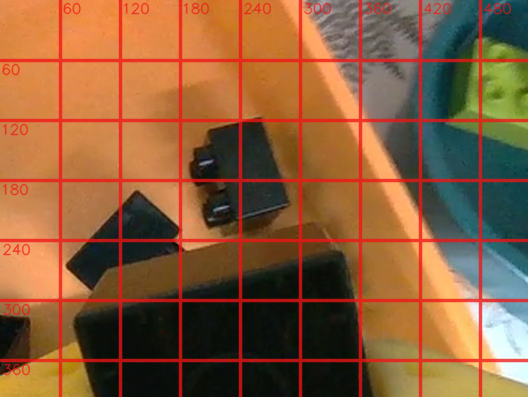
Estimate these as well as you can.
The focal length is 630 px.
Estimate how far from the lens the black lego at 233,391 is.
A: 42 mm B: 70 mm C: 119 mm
B

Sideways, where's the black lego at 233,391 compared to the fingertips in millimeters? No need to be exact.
left 3 mm

